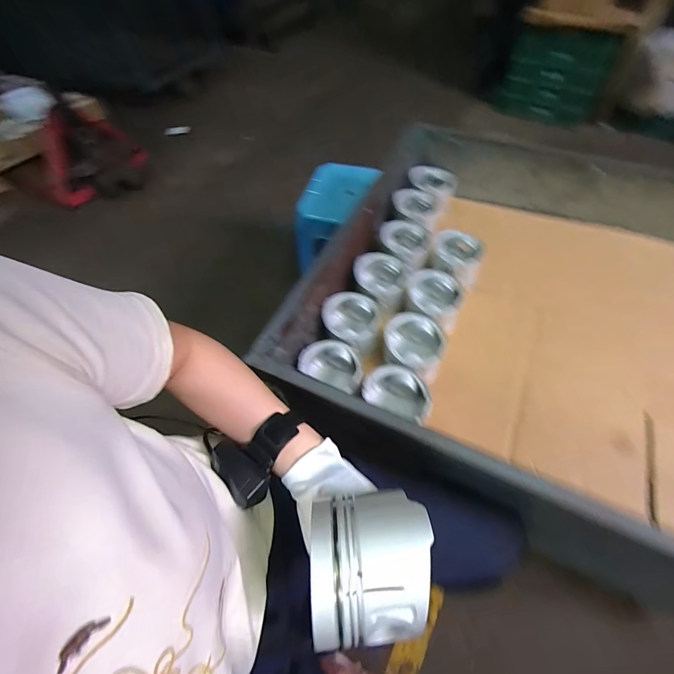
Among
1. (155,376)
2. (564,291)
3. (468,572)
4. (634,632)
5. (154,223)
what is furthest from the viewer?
(154,223)

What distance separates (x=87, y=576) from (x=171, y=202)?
1.945m

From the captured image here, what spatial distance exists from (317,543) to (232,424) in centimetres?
15.7

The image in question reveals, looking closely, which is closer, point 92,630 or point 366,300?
point 92,630

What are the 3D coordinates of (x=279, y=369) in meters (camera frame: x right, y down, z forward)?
(-0.080, 0.044, 0.478)

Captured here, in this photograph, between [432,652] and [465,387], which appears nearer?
[465,387]

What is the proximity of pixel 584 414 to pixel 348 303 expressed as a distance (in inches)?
17.90

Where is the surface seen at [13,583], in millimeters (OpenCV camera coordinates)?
(-137, 104, 155)

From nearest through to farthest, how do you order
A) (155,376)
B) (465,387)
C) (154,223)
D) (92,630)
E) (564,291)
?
(92,630) < (155,376) < (465,387) < (564,291) < (154,223)

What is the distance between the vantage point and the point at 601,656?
3.137 feet

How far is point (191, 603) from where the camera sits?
21.1 cm

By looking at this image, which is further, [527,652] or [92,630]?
[527,652]

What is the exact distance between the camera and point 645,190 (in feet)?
2.206

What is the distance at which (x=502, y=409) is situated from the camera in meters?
0.581

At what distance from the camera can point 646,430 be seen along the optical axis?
51.7 centimetres

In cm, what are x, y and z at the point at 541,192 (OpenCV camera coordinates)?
(50.0, -35.4, 75.4)

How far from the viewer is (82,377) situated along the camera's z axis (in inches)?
7.91

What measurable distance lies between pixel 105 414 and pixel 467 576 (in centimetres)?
52.9

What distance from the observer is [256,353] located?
48.2 centimetres

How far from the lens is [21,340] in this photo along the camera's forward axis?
0.169 m

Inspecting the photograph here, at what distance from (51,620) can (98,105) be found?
107.15 inches

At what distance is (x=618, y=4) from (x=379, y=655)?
9.188ft

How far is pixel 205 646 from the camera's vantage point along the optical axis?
230 mm
